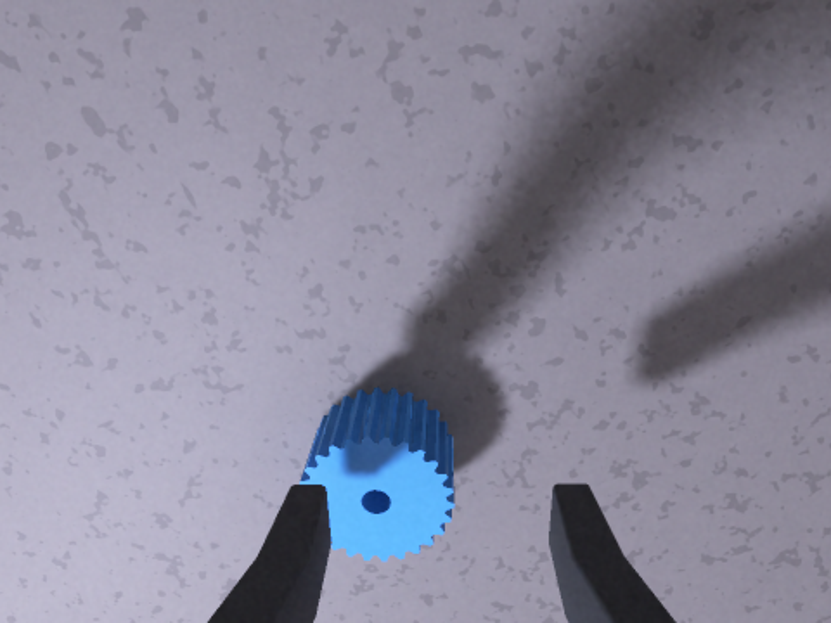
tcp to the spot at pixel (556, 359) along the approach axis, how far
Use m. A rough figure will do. 0.03m.
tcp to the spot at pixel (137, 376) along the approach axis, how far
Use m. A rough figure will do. 0.04m.
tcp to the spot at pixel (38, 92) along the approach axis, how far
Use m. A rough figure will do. 0.04m.
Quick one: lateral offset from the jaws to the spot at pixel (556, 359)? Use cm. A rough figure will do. 3cm to the right.
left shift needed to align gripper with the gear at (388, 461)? Yes.
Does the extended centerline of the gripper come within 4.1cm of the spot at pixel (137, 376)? No.
